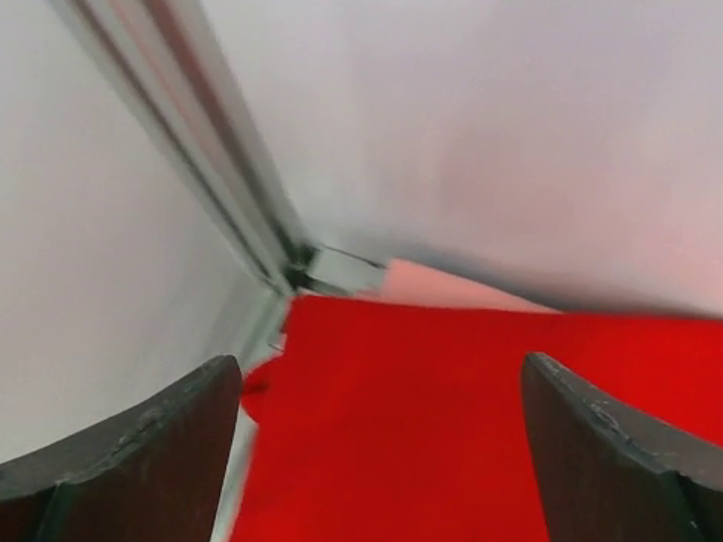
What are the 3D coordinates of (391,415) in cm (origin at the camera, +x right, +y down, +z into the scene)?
(1.3, 6.3, 25.3)

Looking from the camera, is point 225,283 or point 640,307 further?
point 225,283

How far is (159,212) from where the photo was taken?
0.853 feet

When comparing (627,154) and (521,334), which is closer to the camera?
(627,154)

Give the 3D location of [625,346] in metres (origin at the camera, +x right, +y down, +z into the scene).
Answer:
(0.115, 0.033, 0.249)

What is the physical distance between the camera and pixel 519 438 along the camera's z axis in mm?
242

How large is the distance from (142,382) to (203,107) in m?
0.138

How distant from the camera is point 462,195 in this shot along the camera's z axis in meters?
0.239

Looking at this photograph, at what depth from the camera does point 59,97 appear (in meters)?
0.194

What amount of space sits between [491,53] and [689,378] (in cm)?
16.3

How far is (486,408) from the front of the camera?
248mm

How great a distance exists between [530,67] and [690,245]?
0.091 m

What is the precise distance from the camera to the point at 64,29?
0.616 ft

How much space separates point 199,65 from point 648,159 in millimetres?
159

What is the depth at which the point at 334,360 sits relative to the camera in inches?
10.52

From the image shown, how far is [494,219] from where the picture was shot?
0.801 feet

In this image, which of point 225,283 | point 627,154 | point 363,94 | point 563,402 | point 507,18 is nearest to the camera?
point 563,402

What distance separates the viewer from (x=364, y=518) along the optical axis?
0.238 metres

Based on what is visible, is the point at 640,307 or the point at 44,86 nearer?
the point at 44,86

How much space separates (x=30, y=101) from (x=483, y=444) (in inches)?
8.06

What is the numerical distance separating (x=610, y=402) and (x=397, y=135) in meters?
0.140

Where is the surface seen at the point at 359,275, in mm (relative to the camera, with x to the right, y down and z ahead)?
(-1, 3, 341)

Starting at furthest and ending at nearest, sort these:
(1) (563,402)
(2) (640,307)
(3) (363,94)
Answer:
1. (2) (640,307)
2. (3) (363,94)
3. (1) (563,402)
